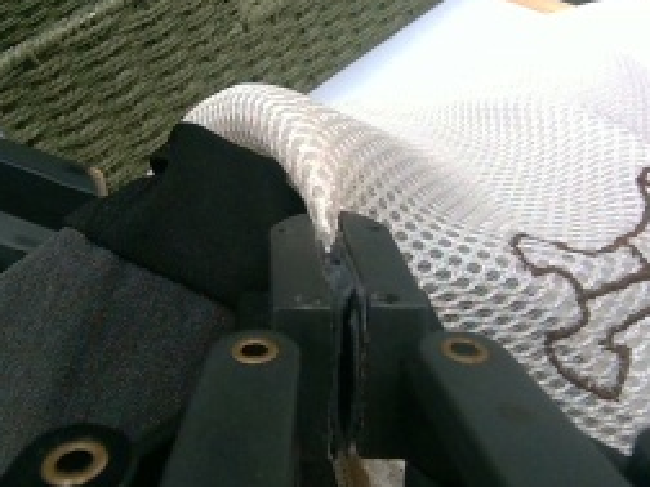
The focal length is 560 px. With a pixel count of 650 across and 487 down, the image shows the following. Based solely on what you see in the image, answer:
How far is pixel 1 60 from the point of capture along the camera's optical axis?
0.241 meters

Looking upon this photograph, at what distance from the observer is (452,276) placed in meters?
0.148

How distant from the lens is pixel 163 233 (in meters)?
0.118

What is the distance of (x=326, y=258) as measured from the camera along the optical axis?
0.097 m

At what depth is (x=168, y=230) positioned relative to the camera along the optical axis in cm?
11.9

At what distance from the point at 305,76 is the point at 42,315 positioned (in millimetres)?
299

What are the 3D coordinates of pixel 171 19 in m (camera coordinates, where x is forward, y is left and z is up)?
(0.283, 0.080, 0.117)

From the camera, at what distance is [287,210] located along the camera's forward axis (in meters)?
0.125

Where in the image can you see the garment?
(81, 333)

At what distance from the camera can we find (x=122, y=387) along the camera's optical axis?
96 millimetres

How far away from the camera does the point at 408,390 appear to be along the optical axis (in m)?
0.077

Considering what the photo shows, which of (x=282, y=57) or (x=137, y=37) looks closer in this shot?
(x=137, y=37)

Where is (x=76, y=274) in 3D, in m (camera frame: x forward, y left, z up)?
(0.110, 0.051, -0.006)

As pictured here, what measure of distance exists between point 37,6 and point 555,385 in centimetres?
49.0

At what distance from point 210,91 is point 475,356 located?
0.285 m

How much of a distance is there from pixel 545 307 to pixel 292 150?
86 millimetres

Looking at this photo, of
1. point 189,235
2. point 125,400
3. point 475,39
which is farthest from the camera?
point 475,39
